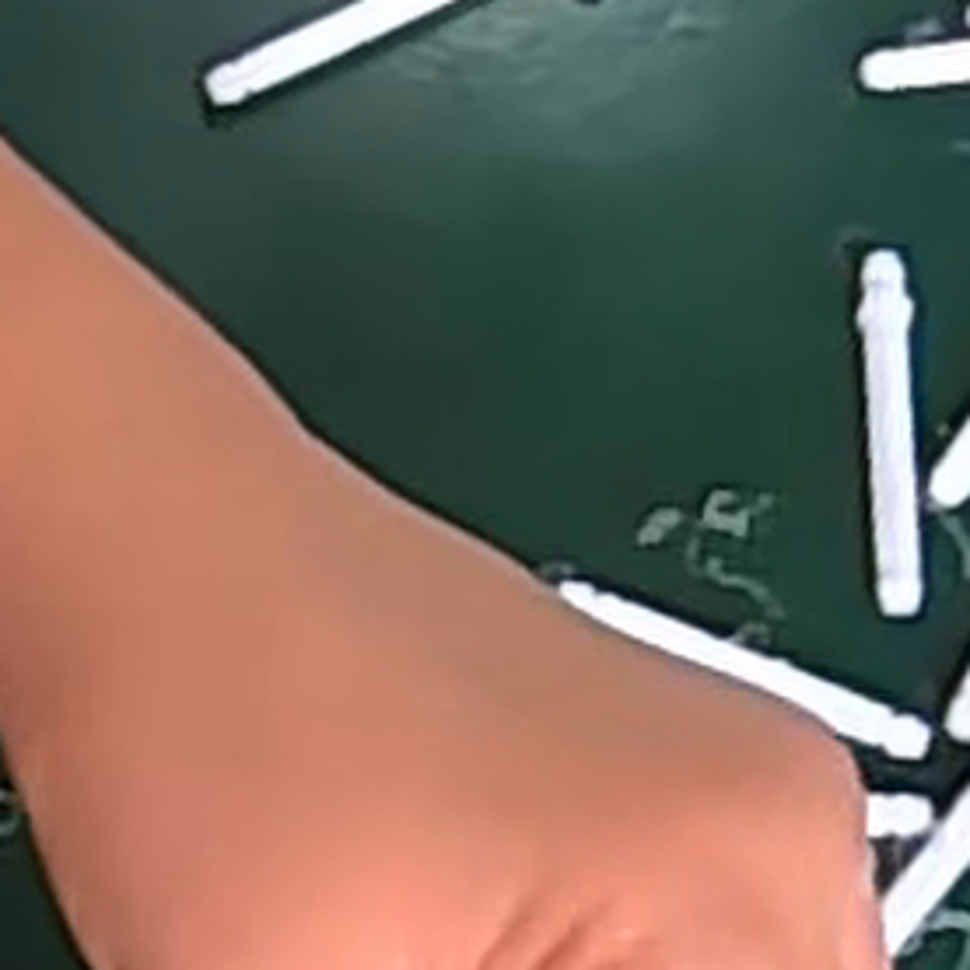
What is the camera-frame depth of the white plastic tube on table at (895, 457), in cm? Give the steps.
Edges: (881, 248), (897, 620)
Physical span across the view ≈ 5.9 cm
Span in the image = √((897 - 881)² + (620 - 248)²) = 372 px
Focal length ≈ 2660 px
Depth = focal length × physical span / span in the image = 2660 × 5.9 / 372 = 42.2 cm
